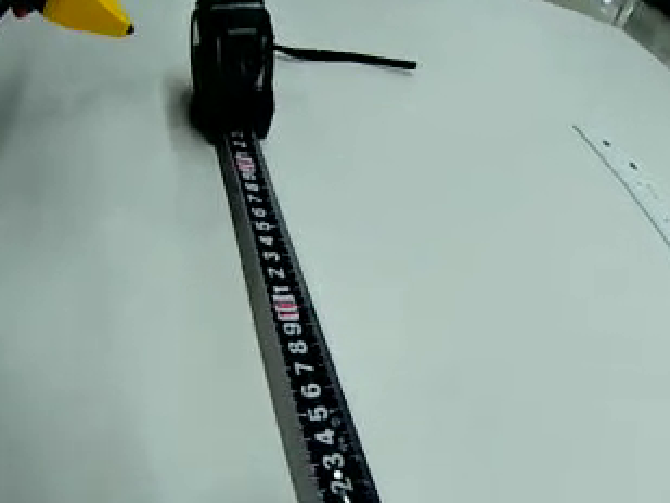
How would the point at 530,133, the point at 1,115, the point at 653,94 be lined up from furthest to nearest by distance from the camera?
the point at 653,94 → the point at 530,133 → the point at 1,115

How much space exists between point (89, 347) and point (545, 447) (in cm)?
21.4

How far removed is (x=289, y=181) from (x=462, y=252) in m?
0.11

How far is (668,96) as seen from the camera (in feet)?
1.94

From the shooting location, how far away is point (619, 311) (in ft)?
0.81

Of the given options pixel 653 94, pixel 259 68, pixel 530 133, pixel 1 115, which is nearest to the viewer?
pixel 259 68

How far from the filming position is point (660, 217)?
32.9 cm

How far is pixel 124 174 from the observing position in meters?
0.25

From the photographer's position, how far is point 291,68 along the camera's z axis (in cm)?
35.8

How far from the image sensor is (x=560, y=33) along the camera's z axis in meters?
0.61

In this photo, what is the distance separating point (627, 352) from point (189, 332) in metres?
0.24

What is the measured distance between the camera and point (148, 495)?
145 mm

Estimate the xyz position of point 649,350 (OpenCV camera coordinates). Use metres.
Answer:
(0.197, 0.054, 0.232)

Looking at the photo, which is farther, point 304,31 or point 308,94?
point 304,31

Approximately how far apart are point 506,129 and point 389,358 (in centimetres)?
24.5

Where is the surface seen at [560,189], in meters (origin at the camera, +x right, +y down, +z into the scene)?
(0.168, -0.051, 0.313)

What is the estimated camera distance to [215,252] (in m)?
0.22

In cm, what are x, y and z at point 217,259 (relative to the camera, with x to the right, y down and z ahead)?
(-5.8, 0.3, 22.2)

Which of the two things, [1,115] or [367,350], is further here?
[1,115]

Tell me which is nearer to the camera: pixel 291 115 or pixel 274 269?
pixel 274 269

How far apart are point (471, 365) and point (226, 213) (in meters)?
0.15

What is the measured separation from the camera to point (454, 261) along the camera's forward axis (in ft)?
0.81

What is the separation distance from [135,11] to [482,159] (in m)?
0.39
